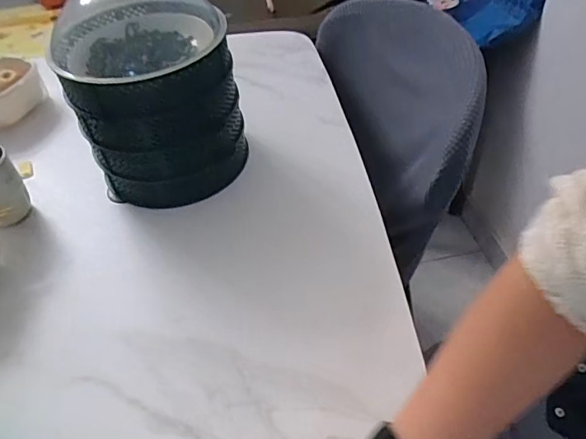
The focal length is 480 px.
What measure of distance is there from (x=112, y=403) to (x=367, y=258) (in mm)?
352

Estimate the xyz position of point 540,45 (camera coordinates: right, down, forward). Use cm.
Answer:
(61.1, -43.0, 122.3)

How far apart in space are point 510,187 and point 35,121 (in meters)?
1.288

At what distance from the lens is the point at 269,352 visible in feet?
1.770

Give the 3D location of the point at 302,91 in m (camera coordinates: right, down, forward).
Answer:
(0.017, -0.247, 0.935)

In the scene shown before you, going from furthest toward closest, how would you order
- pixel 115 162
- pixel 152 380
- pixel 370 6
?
pixel 370 6
pixel 115 162
pixel 152 380

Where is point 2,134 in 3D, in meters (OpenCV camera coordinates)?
(-0.526, -0.154, 0.865)

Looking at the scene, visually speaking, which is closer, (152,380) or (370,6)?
(152,380)

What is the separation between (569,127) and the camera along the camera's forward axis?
54.95 inches

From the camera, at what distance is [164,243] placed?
65.2 cm

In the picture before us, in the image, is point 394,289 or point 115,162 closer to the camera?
point 394,289

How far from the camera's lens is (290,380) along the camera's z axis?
51.7 centimetres

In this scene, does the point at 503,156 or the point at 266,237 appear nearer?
the point at 266,237

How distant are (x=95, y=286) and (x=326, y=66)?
0.682 m

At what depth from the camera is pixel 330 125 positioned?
0.828m

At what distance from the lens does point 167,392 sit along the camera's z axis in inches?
20.15

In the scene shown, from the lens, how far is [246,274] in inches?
24.61

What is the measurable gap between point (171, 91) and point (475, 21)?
919 mm

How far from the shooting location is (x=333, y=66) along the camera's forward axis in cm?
102.6

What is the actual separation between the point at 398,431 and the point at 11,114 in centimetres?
82.3

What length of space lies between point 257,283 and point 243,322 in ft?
0.206

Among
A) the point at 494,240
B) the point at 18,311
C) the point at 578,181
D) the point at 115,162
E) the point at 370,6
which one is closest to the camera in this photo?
the point at 578,181

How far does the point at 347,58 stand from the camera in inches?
39.87
